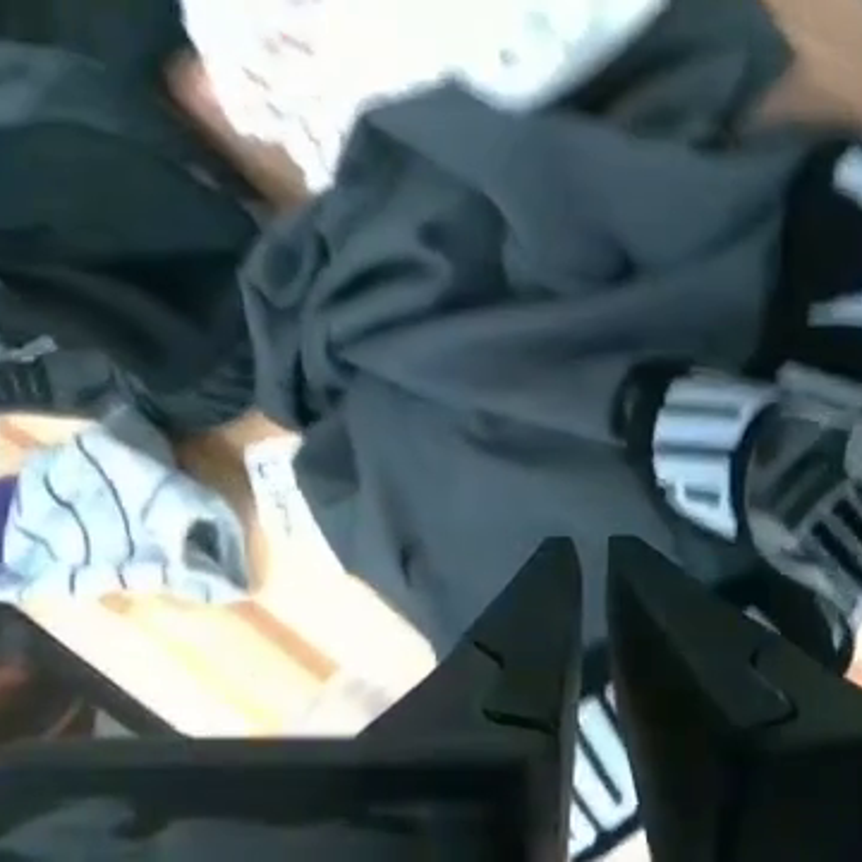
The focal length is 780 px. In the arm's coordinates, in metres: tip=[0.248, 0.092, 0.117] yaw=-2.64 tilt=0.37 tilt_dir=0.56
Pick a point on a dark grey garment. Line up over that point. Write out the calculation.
Dark grey garment: at (463, 360)
Where the gripper would land: (699, 393)
Error right in the picture ≈ -0.059 m
Error up in the picture ≈ 0.000 m
Picture right, in the arm's axes = (cos(yaw), sin(yaw)) = (cos(-2.64), sin(-2.64)) = (-0.877, -0.481)
Picture up, in the arm's axes = (-sin(yaw), cos(yaw)) = (0.481, -0.877)
Move = error right * picture right + error up * picture up = -0.059 * (-0.877, -0.481) + 0.000 * (0.481, -0.877) = (0.052, 0.028) m
Goal = tip + move = (0.248, 0.092) + (0.052, 0.028) = (0.300, 0.120) m
Length of the move = sqrt(0.052^2 + 0.028^2) = 0.059 m
Already lined up (within 0.02 m)? 0.059 >= 0.02, so no
